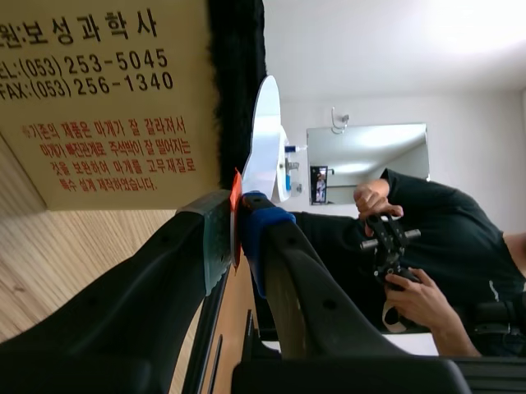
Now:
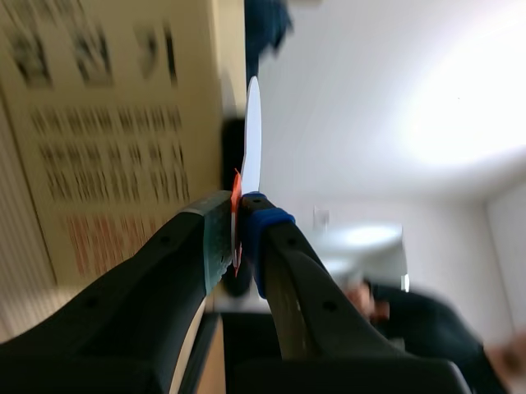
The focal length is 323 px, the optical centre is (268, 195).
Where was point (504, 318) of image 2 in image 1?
[525, 209]
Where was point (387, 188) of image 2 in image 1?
[411, 81]
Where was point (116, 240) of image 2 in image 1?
[94, 148]
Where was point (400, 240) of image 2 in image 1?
[424, 137]
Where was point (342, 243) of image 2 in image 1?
[361, 145]
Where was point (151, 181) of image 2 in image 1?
[118, 64]
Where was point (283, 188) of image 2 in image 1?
[298, 90]
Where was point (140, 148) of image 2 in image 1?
[92, 15]
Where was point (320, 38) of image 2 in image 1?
out of view
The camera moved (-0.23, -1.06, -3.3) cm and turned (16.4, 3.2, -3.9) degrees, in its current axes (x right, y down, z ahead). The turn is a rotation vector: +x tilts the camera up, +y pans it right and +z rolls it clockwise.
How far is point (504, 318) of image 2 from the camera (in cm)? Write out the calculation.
In image 1: (525, 209)
Lens distortion: small
Without the rotation = (525, 209) rotated by (-16.4, -3.2, 3.9) degrees = (507, 320)
Disparity in x = 507 - 504 = 3 px, too small to triangulate
Depth by eye: about 204.4 cm
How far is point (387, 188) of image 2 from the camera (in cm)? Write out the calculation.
In image 1: (411, 81)
Lens distortion: small
Without the rotation = (411, 81) rotated by (-16.4, -3.2, 3.9) degrees = (387, 188)
Disparity in x = 387 - 387 = 0 px, too small to triangulate
Depth by eye: about 219.0 cm
